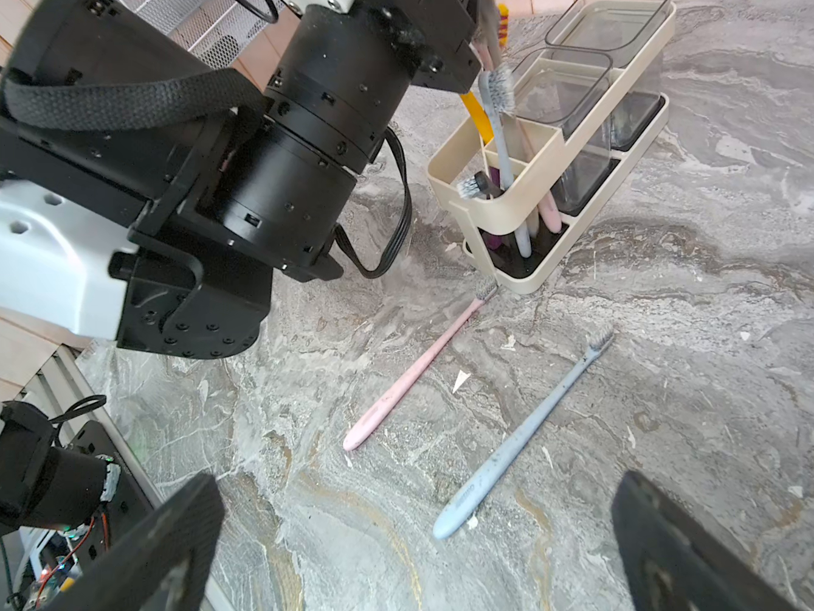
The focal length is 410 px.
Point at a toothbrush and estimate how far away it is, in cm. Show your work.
Location: (461, 507)
Endpoints: (436, 538), (597, 338)
Apparent size = sqrt((597 - 436)^2 + (538 - 338)^2) = 257 px
Actual size: about 17.5 cm
Distance from the camera = focal length * actual size / apparent size = 410 * 17.5 / 257 = 27.9 cm
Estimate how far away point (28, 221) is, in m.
0.173
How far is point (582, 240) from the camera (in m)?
0.364
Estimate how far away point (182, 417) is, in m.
0.452
